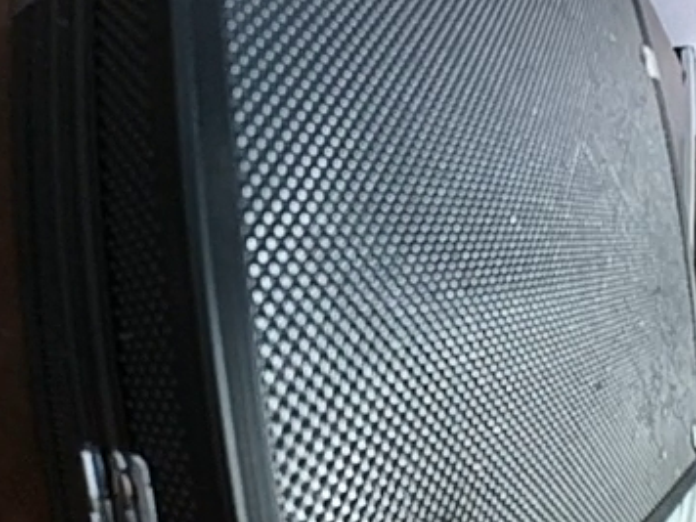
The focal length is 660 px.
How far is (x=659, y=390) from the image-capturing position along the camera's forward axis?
16.6 cm

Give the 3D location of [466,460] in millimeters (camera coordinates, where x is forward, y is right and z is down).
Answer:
(98, 18, 31)

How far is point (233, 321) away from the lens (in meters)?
0.071

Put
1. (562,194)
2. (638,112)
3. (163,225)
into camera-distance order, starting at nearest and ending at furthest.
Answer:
(163,225) → (562,194) → (638,112)

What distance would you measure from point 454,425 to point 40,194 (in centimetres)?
7.0

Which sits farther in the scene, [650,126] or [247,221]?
[650,126]

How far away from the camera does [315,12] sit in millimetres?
88

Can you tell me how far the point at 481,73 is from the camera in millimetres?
117

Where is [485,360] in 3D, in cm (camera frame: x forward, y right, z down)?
(10.5, 2.2, 1.6)

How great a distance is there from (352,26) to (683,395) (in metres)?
0.155

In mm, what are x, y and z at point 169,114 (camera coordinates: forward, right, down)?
(71, -20, -17)

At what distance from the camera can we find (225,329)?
0.229 ft

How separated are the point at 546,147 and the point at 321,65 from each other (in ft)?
0.205

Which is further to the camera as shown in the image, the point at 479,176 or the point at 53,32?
the point at 479,176

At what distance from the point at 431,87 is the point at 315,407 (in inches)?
2.21

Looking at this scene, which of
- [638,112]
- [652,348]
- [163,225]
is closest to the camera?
[163,225]

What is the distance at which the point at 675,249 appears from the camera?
0.625 ft

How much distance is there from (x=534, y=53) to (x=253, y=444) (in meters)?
0.105

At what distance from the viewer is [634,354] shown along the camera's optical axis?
15.3 centimetres

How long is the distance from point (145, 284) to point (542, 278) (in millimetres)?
77

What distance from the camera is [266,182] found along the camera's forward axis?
0.078m

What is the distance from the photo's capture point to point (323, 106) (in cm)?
8.6

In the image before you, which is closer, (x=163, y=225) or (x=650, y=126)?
(x=163, y=225)
